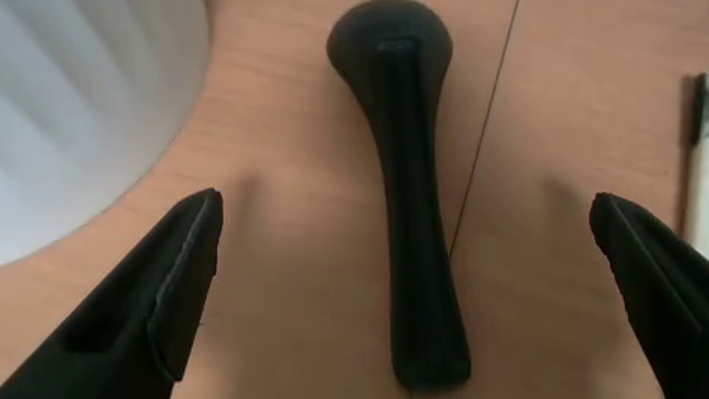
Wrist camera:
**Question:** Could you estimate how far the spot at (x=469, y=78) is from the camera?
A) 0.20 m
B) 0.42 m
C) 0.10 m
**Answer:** A

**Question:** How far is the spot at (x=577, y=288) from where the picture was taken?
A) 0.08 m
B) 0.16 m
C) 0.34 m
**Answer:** B

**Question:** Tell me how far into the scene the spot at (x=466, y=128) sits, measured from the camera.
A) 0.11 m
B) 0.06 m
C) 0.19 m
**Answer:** C

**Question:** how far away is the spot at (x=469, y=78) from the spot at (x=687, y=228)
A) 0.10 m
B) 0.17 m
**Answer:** A

